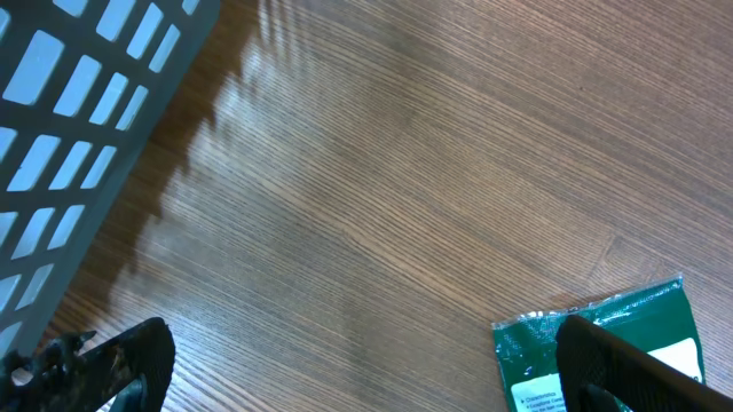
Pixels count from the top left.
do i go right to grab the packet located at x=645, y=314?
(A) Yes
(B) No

A

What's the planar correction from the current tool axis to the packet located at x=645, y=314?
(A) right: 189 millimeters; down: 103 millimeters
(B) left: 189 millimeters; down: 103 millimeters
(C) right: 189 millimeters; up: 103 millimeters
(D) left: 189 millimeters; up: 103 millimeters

A

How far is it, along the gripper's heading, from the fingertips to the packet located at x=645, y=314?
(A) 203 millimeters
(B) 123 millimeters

B

